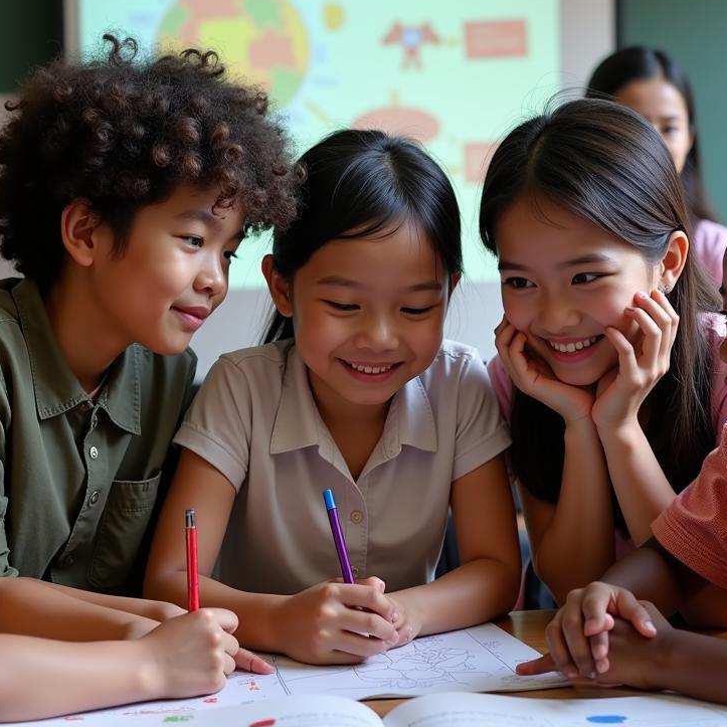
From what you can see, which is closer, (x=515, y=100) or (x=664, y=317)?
(x=664, y=317)

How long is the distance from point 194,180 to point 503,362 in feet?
1.46

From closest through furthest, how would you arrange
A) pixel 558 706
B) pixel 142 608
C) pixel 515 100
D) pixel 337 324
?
pixel 558 706 < pixel 142 608 < pixel 337 324 < pixel 515 100

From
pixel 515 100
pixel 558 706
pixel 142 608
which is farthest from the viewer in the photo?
pixel 515 100

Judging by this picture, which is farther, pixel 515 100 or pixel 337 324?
pixel 515 100

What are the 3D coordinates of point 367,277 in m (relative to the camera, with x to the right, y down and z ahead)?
(0.00, -0.10, 1.40)

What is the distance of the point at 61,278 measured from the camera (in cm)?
153

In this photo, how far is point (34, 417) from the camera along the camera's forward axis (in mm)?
1402

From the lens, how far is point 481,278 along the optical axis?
3.50 m

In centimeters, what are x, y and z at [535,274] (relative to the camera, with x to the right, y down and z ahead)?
(20, -10, 141)

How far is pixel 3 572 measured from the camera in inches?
51.8

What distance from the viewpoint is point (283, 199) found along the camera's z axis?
4.70 feet

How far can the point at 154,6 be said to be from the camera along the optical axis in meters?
3.44

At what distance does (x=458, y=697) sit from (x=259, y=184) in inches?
28.6

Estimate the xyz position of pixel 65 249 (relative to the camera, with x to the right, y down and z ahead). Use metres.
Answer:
(-0.37, -0.14, 1.53)

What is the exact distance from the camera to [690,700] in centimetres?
95

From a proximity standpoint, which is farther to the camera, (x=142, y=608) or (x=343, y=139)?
(x=343, y=139)

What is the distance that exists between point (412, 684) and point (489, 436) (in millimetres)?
507

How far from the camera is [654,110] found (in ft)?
9.06

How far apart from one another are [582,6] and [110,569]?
2.64 m

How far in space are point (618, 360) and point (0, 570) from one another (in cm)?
74

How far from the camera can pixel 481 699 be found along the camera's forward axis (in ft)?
3.05

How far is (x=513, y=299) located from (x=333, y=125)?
7.08 feet
